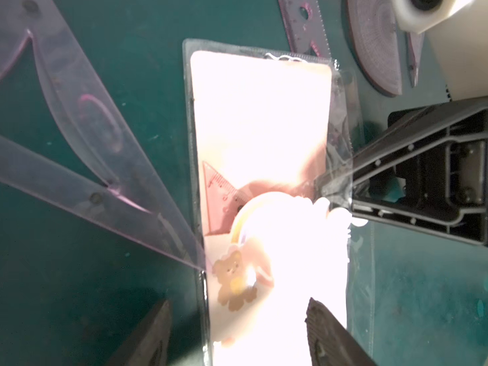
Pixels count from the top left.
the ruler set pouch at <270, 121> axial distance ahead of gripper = 59 millimetres
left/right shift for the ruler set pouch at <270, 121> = right 16 millimetres
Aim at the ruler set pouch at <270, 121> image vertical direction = up
